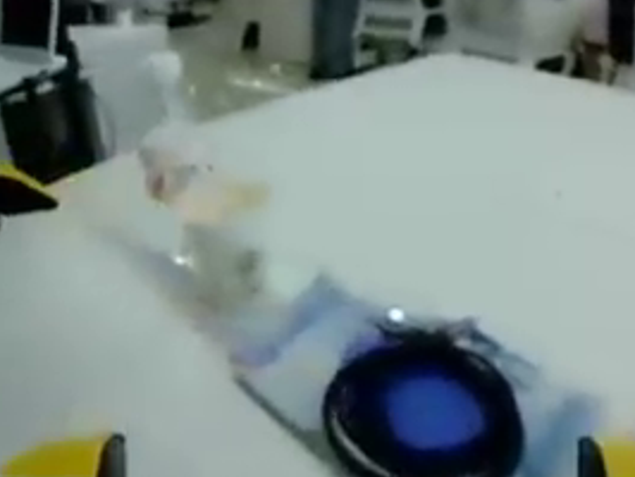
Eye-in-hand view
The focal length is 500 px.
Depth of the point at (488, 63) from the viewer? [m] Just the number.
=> 1.076
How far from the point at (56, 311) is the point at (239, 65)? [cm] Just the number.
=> 440.6
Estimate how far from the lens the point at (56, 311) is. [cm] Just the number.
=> 38.1
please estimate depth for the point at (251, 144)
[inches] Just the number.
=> 26.4
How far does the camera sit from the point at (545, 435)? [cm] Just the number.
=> 24.6
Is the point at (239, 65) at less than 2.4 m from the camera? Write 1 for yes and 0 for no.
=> 0
